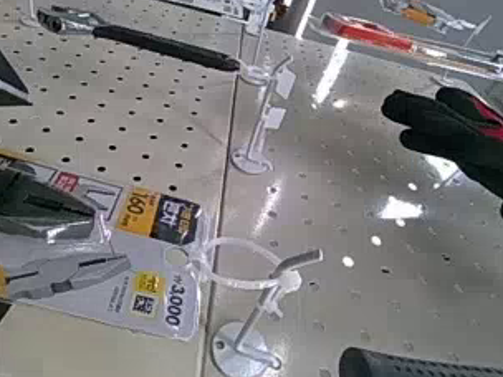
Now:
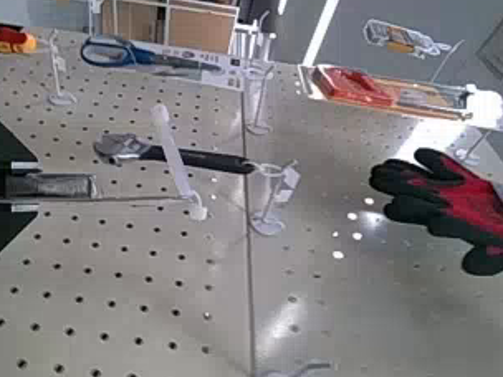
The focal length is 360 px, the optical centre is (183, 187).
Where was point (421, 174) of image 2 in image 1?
[445, 110]
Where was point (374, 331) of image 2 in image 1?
[378, 293]
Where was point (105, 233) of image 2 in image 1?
[45, 141]
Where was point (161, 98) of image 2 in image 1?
hidden
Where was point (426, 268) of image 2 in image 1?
[445, 235]
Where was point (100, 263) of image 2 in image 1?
hidden
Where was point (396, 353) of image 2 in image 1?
[406, 322]
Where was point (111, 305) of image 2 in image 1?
hidden
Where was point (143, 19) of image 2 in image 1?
hidden
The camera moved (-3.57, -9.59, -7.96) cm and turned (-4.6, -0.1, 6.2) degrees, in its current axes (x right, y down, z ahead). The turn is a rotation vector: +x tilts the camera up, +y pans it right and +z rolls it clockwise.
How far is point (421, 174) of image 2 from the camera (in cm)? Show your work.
In image 1: (445, 110)
Lens distortion: small
Without the rotation = (445, 110) rotated by (4.6, 0.1, -6.2) degrees = (441, 50)
Parallax in y = 50 − 174 = -124 px
Pixels from centre = 50 − 187 = -137 px
Depth = (focal length × move down − pixels from centre × move ahead) / parallax = (360 × (-9.59) − (-137) × (-7.96)) / (-124) = (-3452.4 − 1090.52) / (-124) = -4542.92 / (-124) = 36.6 cm
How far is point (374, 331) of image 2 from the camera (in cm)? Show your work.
In image 1: (378, 293)
Lens distortion: small
Without the rotation = (378, 293) rotated by (4.6, 0.1, -6.2) degrees = (384, 241)
Parallax in y = 241 − 331 = -90 px
Pixels from centre = 241 − 187 = 54 px
Depth = (focal length × move down − pixels from centre × move ahead) / parallax = (360 × (-9.59) − 54 × (-7.96)) / (-90) = (-3452.4 − (-429.84)) / (-90) = -3022.56 / (-90) = 33.6 cm
